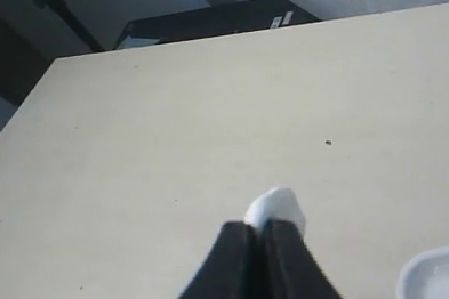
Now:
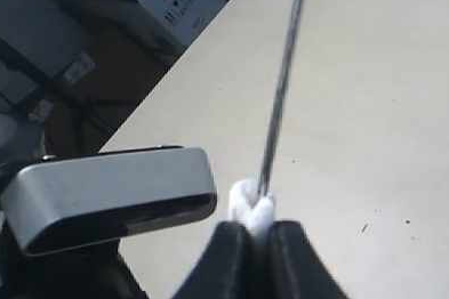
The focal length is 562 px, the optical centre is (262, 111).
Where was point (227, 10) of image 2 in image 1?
[9, 129]
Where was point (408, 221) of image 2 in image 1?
out of view
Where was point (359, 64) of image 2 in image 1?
[142, 168]
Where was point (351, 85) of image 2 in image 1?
[136, 191]
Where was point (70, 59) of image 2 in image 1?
out of view
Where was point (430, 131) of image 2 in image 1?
[210, 226]
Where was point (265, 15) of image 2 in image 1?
[49, 130]
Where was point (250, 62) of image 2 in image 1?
[35, 182]
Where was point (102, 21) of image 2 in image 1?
out of view
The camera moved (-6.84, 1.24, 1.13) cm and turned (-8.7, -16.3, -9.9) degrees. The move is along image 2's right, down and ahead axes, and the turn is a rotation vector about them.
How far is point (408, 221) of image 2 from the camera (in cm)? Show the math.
Match in image 1: out of view, so can't triangulate
Depth by eye ≈ 50.6 cm
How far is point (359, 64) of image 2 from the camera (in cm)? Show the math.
Match in image 1: (142, 168)
Lens distortion: small
Corrected for the turn = (142, 168) rotated by (8.7, 16.3, 9.9) degrees = (303, 75)
Parallax in x = 303 - 359 = -56 px
Pixels from centre = 303 - 262 = 41 px
Depth = (focal length * move right - pixels from centre * move ahead) / parallax = (562 * (-6.84) - 41 * 1.13) / (-56) = (-3844.08 - 46.33) / (-56) = -3890.41 / (-56) = 69.5 cm
